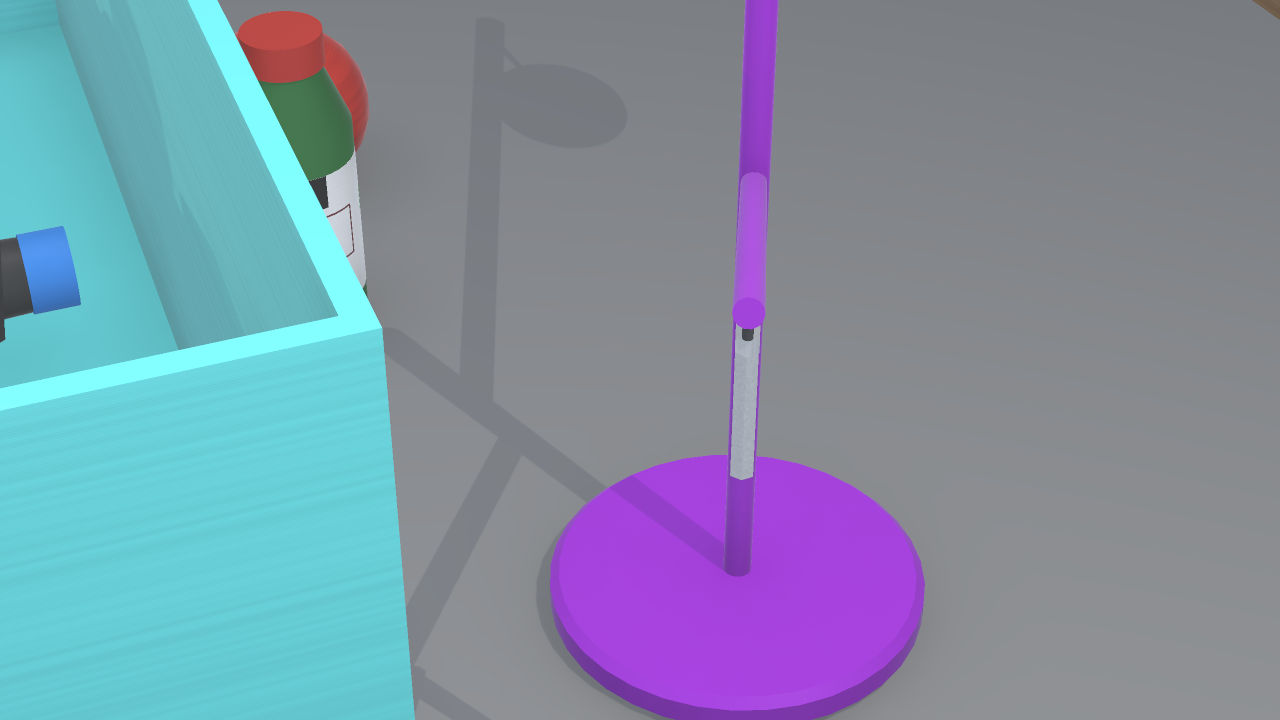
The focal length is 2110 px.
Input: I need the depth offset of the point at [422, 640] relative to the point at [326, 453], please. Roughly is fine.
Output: 22 centimeters
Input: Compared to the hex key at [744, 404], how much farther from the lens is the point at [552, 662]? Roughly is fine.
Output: 16 centimeters
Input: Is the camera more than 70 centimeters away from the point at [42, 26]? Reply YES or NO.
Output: YES
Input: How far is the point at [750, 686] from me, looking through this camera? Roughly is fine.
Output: 65 centimeters
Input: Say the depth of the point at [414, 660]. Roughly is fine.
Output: 68 centimeters
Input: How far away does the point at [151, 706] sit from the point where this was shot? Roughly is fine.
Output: 48 centimeters
